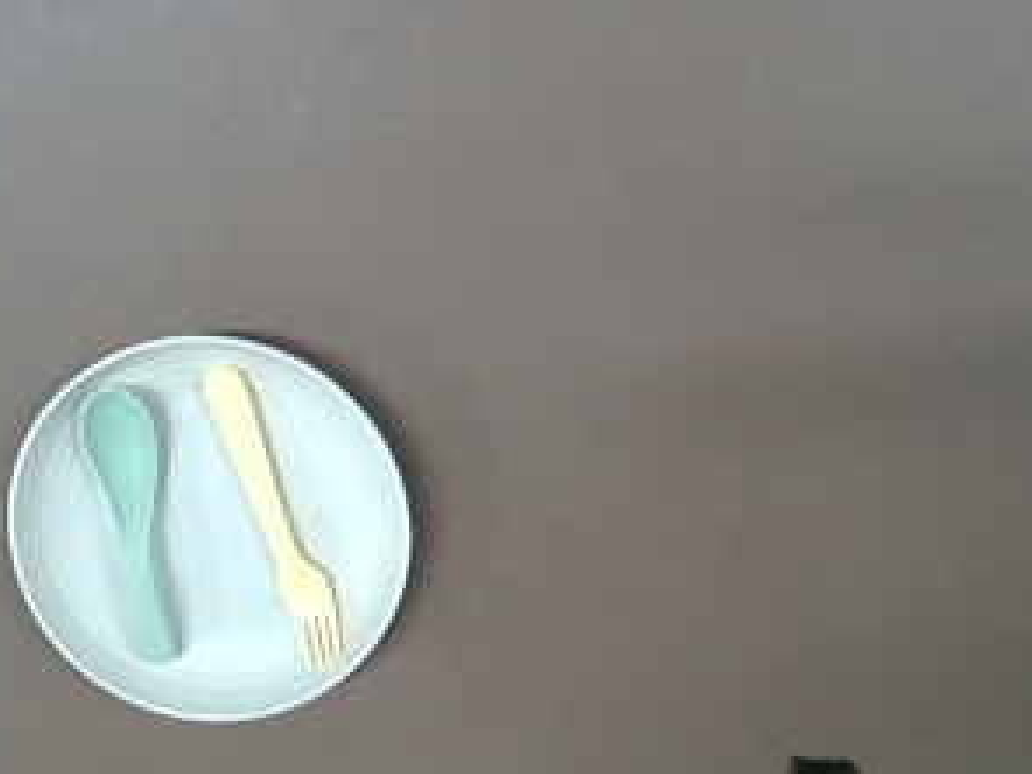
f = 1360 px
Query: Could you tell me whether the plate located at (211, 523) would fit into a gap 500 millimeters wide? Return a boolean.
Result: True
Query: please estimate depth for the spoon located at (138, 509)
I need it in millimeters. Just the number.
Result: 675
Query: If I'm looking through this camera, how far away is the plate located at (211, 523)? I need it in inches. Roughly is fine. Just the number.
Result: 27
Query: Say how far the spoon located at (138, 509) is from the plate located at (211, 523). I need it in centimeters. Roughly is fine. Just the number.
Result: 4
